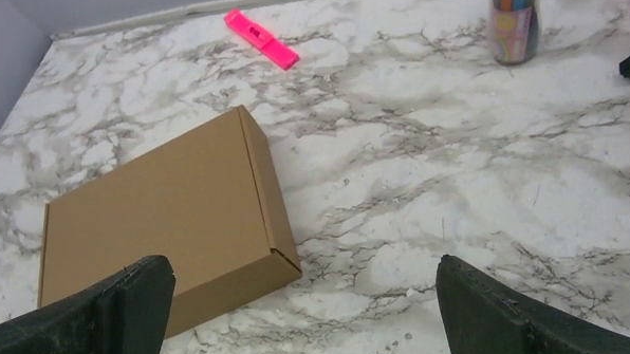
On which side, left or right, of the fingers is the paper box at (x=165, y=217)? Left.
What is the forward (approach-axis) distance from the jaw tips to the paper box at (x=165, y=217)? 0.200 metres.
